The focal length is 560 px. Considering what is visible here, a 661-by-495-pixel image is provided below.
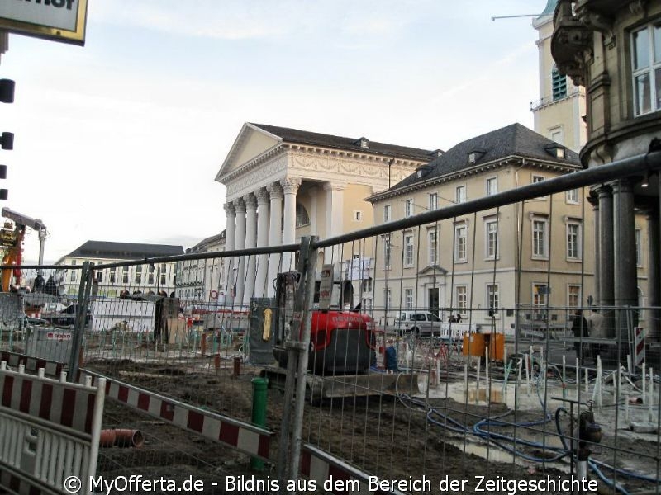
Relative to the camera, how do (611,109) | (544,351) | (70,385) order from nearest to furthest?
(544,351)
(70,385)
(611,109)

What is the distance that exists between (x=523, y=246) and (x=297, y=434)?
6.36ft

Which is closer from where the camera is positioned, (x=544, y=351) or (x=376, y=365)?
(x=544, y=351)

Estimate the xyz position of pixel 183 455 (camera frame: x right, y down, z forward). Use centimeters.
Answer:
(-149, 212, 571)

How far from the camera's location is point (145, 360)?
5738 millimetres

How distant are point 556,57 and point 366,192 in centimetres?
4150

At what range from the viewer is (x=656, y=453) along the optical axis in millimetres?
2223

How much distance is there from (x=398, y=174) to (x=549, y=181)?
6196 centimetres

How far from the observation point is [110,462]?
529 centimetres

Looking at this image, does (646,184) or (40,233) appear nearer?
(646,184)

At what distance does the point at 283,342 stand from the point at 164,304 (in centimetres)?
225

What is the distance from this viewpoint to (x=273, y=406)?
284 inches

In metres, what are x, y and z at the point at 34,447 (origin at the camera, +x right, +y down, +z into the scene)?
(-2.03, 1.37, 3.85)

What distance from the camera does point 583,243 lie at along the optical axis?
2.32 m

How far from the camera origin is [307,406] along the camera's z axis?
437 centimetres

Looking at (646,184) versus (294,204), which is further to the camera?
(294,204)

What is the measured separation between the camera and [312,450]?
11.6ft

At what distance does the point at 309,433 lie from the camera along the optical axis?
379 centimetres

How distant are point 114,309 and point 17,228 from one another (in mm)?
21793

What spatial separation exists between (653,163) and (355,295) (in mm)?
1866

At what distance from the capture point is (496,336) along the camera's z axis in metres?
2.70

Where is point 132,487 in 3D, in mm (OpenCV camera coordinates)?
(-1623, 1975, 4613)

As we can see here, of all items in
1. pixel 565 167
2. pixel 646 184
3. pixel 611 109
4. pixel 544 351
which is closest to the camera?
pixel 646 184
